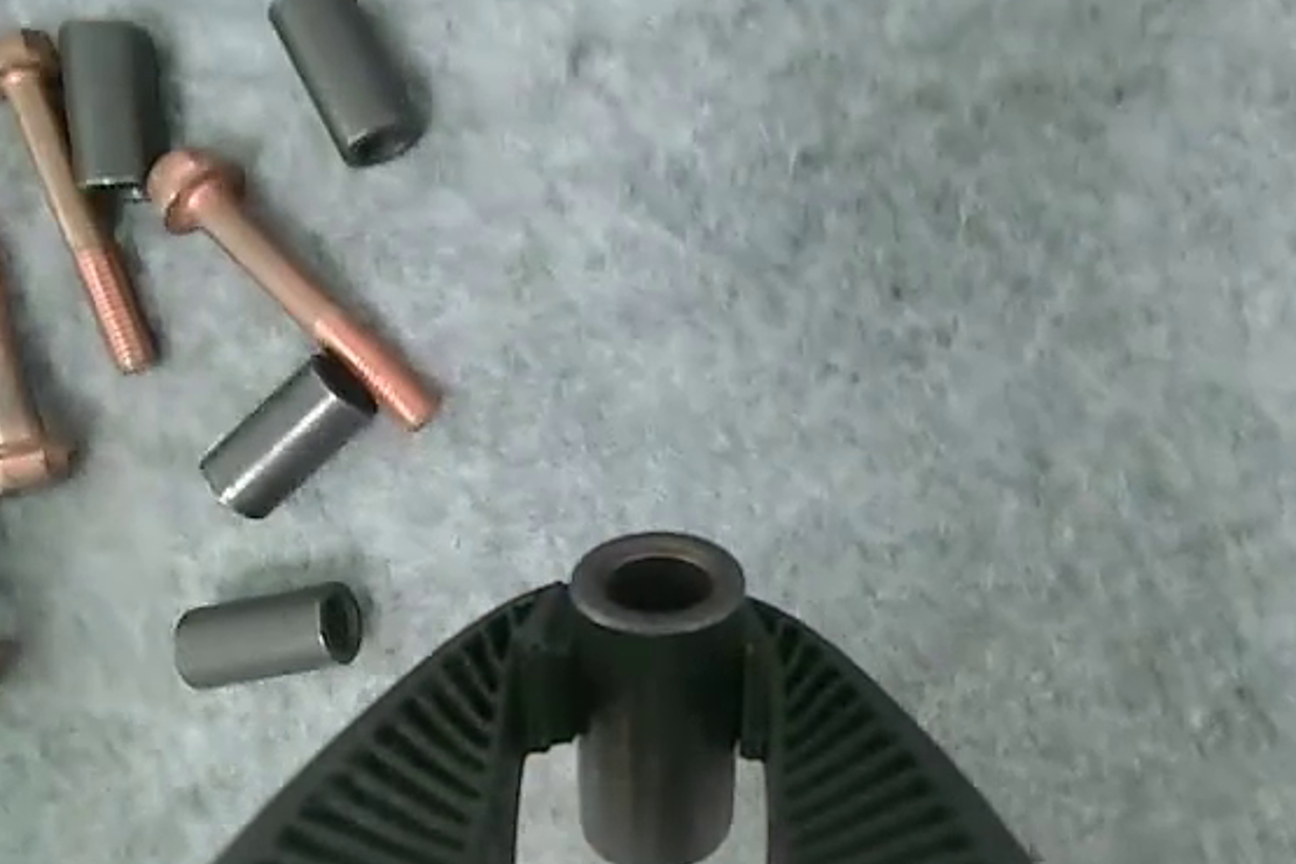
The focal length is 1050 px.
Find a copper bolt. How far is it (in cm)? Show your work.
Pixel: (17, 64)
Edge pixels: (3, 37), (110, 353)
Size in pixels = √((110 − 3)² + (353 − 37)²) = 334 px
Actual size ≈ 7.0 cm
Depth = focal length × actual size / size in pixels = 1050 × 7.0 / 334 = 22.0 cm
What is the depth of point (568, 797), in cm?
23.0
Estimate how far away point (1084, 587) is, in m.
0.21
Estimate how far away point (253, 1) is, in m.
0.23
